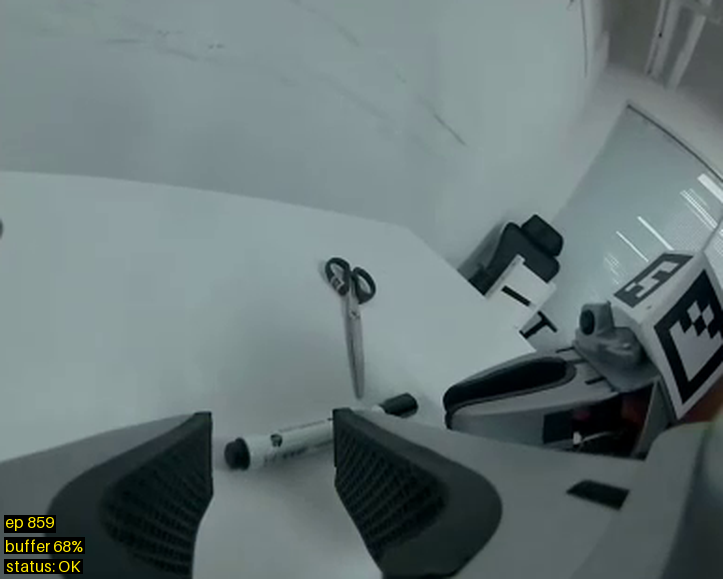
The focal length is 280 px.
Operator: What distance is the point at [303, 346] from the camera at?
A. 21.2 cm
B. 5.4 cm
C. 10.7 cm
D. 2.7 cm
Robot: A
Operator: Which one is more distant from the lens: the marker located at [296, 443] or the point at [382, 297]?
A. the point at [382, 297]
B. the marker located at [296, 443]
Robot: A
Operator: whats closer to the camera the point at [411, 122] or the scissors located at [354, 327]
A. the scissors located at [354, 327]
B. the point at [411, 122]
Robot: A
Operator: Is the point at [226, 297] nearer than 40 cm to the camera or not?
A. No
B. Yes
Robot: B
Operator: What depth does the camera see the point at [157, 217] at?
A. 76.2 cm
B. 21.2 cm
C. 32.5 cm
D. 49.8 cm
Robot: B
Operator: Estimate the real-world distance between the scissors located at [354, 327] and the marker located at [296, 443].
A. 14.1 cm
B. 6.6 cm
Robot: A
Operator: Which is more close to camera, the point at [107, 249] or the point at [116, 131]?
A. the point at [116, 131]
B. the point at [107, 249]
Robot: B
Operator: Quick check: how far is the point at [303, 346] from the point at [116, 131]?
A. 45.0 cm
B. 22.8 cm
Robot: A
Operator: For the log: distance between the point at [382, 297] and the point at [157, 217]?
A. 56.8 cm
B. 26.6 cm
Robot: B
